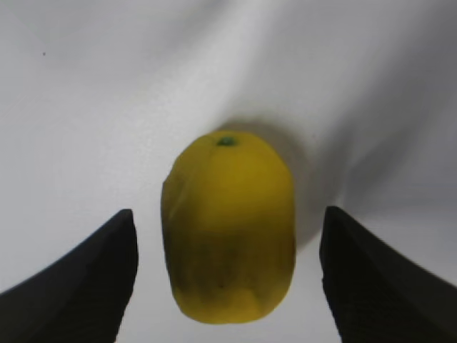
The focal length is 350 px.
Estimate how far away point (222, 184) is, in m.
0.10
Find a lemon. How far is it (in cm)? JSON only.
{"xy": [228, 229], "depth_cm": 9.9}
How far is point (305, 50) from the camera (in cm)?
12.1
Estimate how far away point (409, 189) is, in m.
0.13
